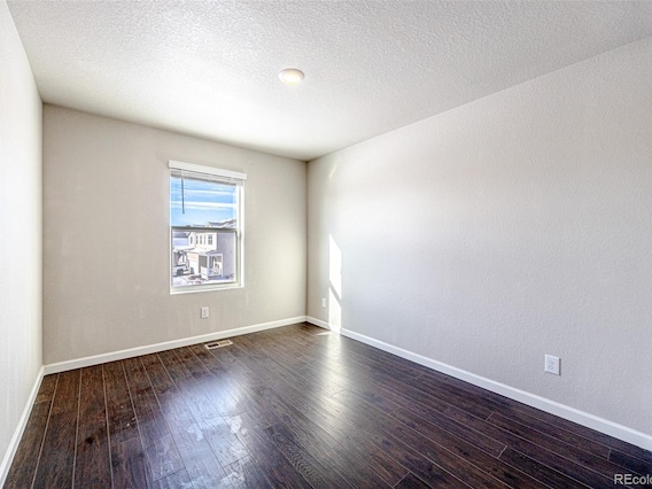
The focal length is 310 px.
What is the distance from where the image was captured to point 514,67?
2176 millimetres

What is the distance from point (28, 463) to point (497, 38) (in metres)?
3.67

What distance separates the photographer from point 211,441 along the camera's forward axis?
6.13 ft

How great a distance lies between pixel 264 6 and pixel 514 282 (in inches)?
99.8

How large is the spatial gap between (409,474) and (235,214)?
3367mm

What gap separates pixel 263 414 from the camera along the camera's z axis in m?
2.16

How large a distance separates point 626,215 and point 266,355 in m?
3.16

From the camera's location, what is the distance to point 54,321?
280 centimetres

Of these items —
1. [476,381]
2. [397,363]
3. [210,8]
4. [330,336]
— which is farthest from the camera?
[330,336]

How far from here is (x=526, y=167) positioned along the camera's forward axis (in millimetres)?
2364

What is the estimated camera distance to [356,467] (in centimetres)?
168

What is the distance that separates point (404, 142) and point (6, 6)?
3047 millimetres

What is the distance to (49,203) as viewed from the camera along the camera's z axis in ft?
9.10

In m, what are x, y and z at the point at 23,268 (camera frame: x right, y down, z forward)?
(-2.07, 0.16, 2.06)

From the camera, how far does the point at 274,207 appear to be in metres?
4.36

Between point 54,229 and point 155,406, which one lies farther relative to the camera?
point 54,229

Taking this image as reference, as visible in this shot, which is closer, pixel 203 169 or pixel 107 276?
pixel 107 276

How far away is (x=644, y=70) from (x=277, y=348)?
370 centimetres

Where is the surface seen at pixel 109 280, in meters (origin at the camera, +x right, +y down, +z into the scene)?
(-2.21, 0.37, 3.09)

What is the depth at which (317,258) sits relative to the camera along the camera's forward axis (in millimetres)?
4522

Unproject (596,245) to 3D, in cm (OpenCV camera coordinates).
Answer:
(178, 1, 205)

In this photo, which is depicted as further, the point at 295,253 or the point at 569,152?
the point at 295,253

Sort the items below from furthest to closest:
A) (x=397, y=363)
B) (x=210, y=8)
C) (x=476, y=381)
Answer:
(x=397, y=363) > (x=476, y=381) > (x=210, y=8)
